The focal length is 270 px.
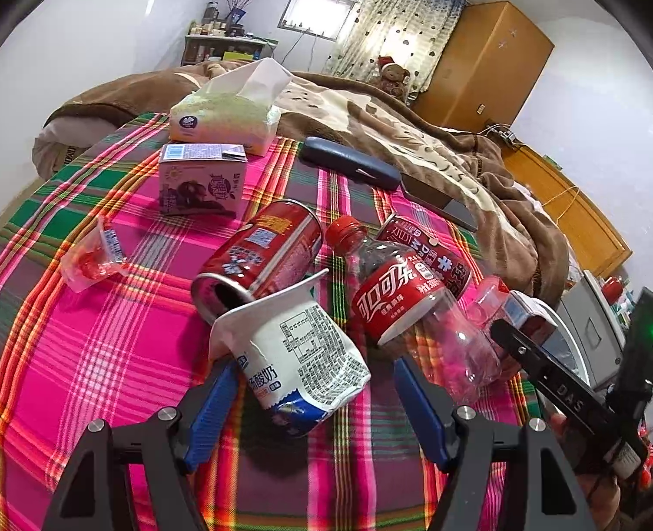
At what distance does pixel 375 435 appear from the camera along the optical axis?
133 mm

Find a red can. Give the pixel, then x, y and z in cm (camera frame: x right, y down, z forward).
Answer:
(265, 253), at (-3.2, -0.6, 13.6)

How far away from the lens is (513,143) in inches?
55.82

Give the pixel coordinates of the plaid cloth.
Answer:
[82,353]

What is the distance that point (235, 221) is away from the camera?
216 mm

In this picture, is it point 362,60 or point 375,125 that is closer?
point 375,125

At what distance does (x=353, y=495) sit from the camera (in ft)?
0.337

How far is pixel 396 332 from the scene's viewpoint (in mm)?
152

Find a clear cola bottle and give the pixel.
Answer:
[402, 303]

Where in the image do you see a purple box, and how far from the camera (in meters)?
(200, 179), 0.183 meters

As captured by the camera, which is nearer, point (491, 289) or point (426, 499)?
point (426, 499)

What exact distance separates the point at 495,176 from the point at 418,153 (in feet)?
1.870

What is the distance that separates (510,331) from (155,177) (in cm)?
34.4

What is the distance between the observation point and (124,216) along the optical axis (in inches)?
6.86

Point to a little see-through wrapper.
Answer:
[91,262]

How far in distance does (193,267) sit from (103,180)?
164 mm

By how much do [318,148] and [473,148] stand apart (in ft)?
4.905

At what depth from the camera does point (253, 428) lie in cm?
11.5

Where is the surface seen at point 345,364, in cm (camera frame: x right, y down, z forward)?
(0.9, 4.6, 12.0)

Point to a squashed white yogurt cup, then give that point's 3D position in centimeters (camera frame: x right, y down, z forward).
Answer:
(297, 353), at (-1.2, 3.7, 10.9)

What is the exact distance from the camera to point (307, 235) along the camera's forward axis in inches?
6.49

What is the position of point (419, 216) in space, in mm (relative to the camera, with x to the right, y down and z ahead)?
(127, -69, 349)

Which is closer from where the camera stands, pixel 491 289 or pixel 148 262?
pixel 148 262
